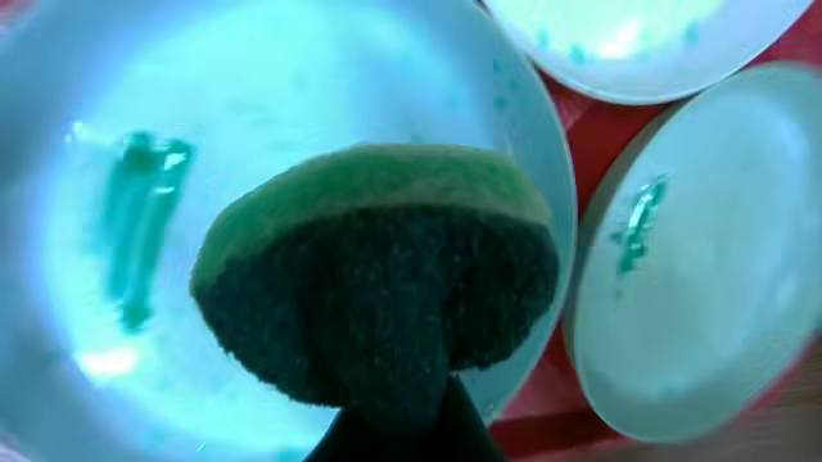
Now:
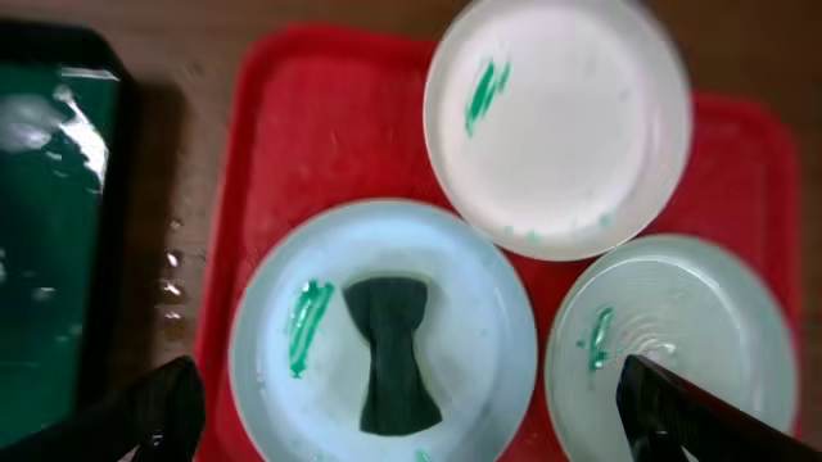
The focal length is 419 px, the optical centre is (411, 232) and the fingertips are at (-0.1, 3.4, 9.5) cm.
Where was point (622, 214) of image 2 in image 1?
[719, 26]
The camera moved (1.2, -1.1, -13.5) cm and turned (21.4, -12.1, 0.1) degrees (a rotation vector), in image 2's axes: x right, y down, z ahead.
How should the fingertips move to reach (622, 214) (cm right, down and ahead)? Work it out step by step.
Match in image 1: (719, 26)
Lens distortion: small
Without the rotation = (719, 26) rotated by (-21.4, 12.1, -0.1) degrees = (832, 176)
Parallax in x = 832 - 622 = 210 px
Pixels from centre = 832 - 411 = 421 px
Depth = (focal length * move right - pixels from centre * move ahead) / parallax = (419 * 1.2 - 421 * (-13.5)) / 210 = (502.8 - (-5683.5)) / 210 = 6186.3 / 210 = 29.5 cm
Right of the camera = (x - centre x) * depth / focal length = (622 - 411) * 29.5 / 419 = 14.9 cm
Down from the camera = (y - centre y) * depth / focal length = (214 - 232) * 29.5 / 419 = -1.3 cm
Offset = (right, down, depth) - fingertips = (14.9, -1.3, 29.5) - (-0.1, 3.4, 9.5) = (15.0, -4.7, 20.0) cm
Between the fingers? no
